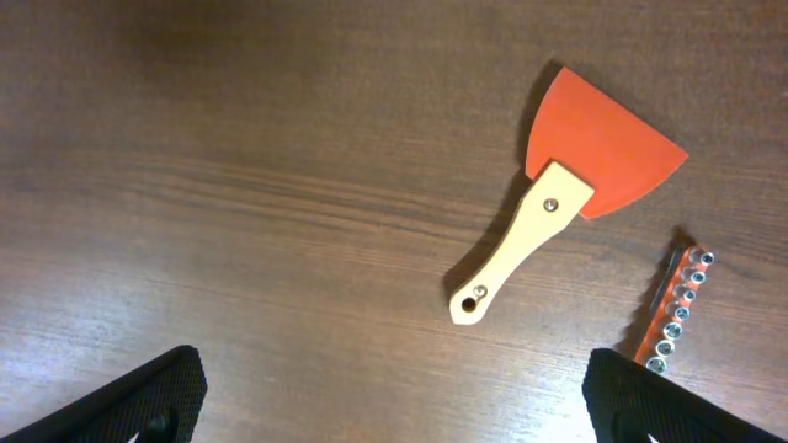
### Is the gap between the fingertips and the tan wooden handle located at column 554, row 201 smaller than 10 cm? Answer yes or no.
no

### Distance the end effector must still advance to come level with the red scraper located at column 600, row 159?
Estimated 18.6 cm.

### Tell me which way, left or right, the TCP should go for the red scraper.
right

